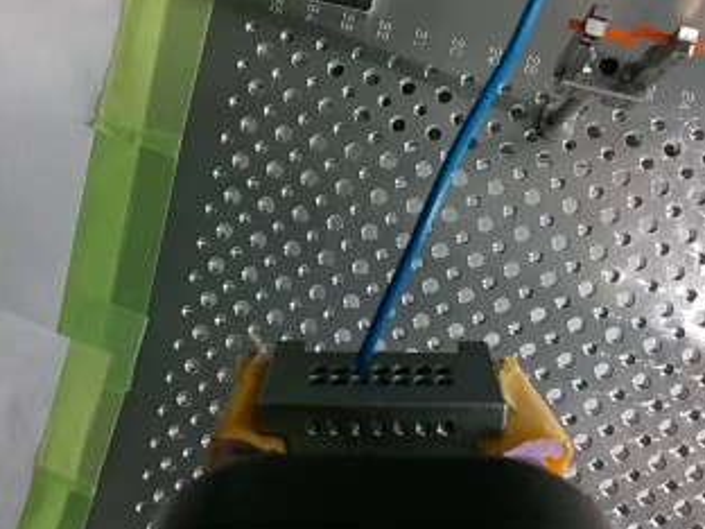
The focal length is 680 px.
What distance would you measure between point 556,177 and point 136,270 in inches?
9.40

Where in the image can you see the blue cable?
(455,166)

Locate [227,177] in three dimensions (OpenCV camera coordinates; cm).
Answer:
(-7.0, -4.8, 38.2)

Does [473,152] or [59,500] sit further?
[59,500]

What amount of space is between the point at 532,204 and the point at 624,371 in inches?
4.02

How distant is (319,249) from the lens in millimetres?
377

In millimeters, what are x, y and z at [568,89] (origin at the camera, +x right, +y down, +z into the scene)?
(76, -61, 239)

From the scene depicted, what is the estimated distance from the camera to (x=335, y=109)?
37.2 centimetres

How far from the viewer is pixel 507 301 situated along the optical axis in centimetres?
36.6

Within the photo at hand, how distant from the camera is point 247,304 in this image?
0.386 meters

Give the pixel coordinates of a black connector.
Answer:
(380,392)

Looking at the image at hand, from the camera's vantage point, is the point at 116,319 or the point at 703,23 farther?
the point at 116,319

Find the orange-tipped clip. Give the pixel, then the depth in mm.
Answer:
[597,25], 197 mm

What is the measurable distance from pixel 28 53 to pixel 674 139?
0.356 m

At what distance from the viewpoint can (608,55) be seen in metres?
0.236

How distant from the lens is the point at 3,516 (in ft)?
1.366

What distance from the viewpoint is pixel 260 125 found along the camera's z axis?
1.240 ft

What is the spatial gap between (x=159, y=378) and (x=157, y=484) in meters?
0.063

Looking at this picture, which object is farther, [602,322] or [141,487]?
[141,487]

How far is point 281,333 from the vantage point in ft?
1.258
